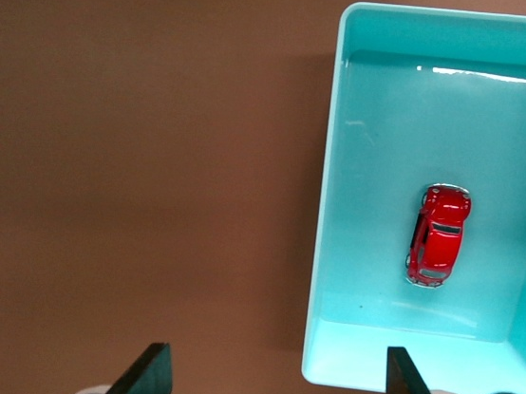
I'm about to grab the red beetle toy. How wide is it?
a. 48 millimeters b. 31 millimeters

a

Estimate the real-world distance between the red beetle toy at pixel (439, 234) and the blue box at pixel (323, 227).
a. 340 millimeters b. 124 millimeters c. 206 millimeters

b

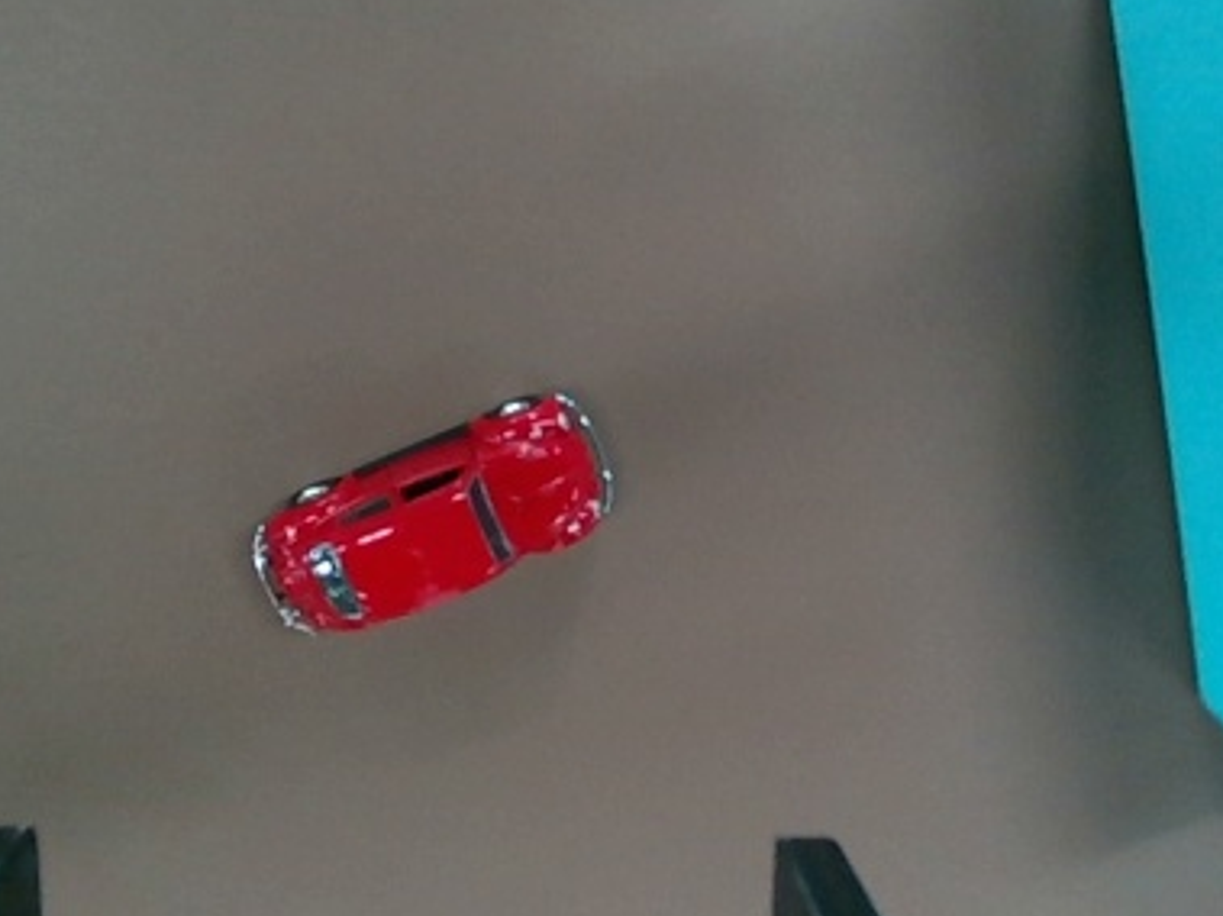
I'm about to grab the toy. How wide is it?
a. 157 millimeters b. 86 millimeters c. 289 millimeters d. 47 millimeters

d

